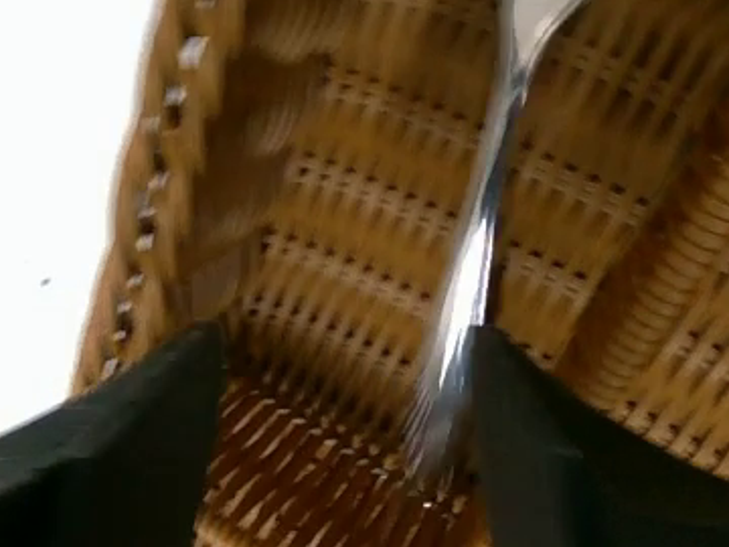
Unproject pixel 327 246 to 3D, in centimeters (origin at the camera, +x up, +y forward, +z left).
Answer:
(0.8, 21.6, 1.0)

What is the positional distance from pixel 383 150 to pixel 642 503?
0.140 m

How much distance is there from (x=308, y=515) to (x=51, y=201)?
0.439ft

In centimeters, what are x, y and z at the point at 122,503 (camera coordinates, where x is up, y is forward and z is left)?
(-2.5, 8.7, 2.6)

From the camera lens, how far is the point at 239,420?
0.227 meters

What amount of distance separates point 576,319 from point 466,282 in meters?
0.028

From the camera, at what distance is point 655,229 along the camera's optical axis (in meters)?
0.149

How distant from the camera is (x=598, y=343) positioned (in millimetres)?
148

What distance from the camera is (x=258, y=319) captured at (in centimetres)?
23.4

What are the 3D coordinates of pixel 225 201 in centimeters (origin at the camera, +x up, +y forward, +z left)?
(1.7, 18.2, 3.2)

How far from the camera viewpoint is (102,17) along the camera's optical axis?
226mm

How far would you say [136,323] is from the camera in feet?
0.595

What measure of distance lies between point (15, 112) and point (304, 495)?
5.96 inches

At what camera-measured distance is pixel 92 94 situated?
0.238 meters

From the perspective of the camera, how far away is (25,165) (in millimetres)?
259

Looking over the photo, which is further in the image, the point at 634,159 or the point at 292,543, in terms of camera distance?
the point at 292,543

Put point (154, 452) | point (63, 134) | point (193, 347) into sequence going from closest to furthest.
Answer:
point (154, 452) < point (193, 347) < point (63, 134)

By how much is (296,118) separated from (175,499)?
0.110 meters

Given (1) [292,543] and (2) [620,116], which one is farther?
(1) [292,543]

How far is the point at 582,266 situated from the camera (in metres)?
0.192

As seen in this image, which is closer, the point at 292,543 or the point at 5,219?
the point at 292,543

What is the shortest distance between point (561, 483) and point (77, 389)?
14.4cm

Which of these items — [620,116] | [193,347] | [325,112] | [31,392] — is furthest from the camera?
[31,392]
